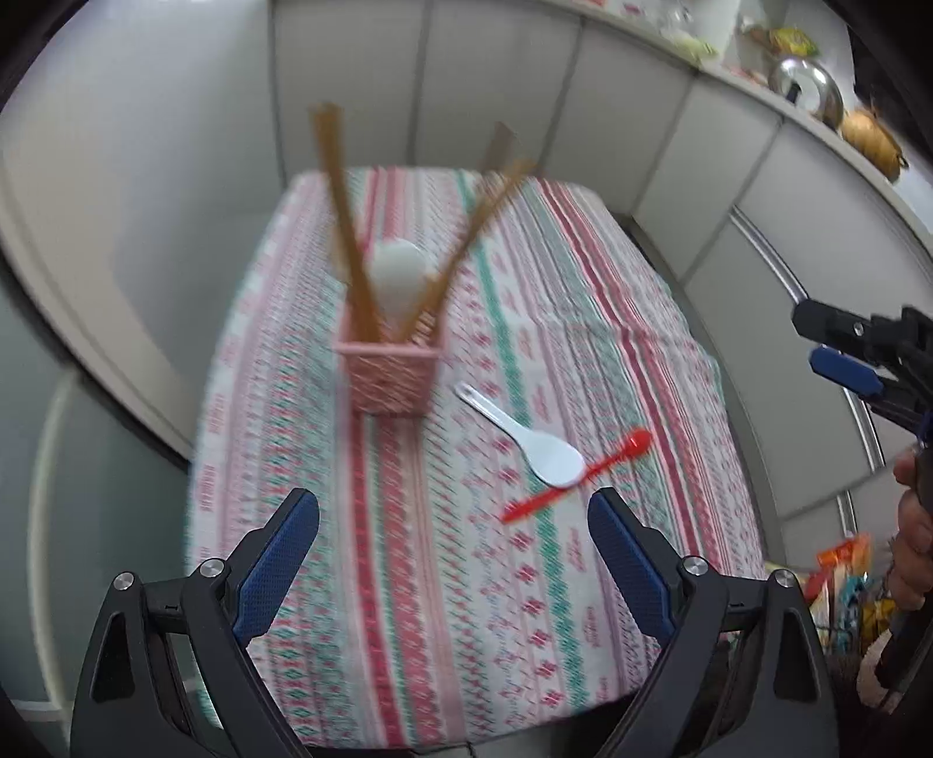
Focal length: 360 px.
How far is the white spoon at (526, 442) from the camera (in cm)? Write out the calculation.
True span ~ 14.1 cm
Edges: (455, 394), (580, 479)
Apparent span = sqrt((580 - 455)**2 + (479 - 394)**2) = 151 px
Distance = focal length * true span / apparent span = 360 * 14.1 / 151 = 33.6 cm
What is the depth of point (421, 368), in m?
0.25
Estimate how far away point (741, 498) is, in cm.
32.2
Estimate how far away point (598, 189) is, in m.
1.02
